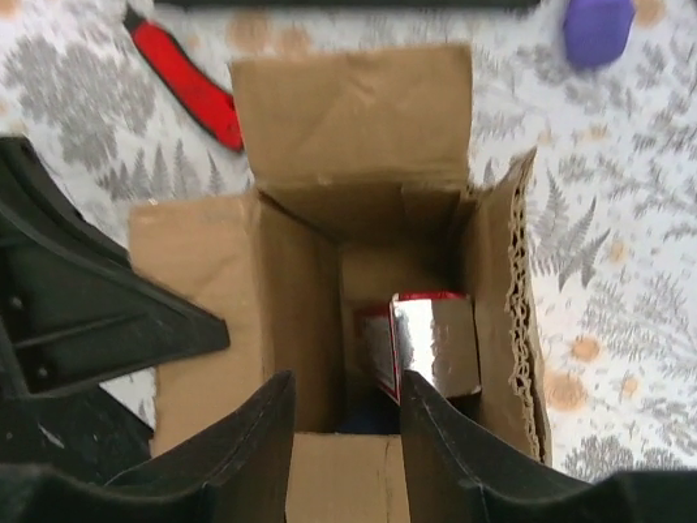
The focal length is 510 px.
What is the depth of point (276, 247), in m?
0.247
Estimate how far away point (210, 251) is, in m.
0.218
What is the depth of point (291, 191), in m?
0.225
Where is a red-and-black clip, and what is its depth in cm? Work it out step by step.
Pixel: (205, 101)
Edge pixels: (172, 91), (197, 66)
Size in the image = sqrt((197 - 172)^2 + (91 - 66)^2) = 35 px
True size ≈ 3.0 cm
Depth = focal length * true size / size in the image = 510 * 3.0 / 35 = 43.7 cm
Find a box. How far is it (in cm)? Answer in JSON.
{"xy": [361, 211], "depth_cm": 27.0}
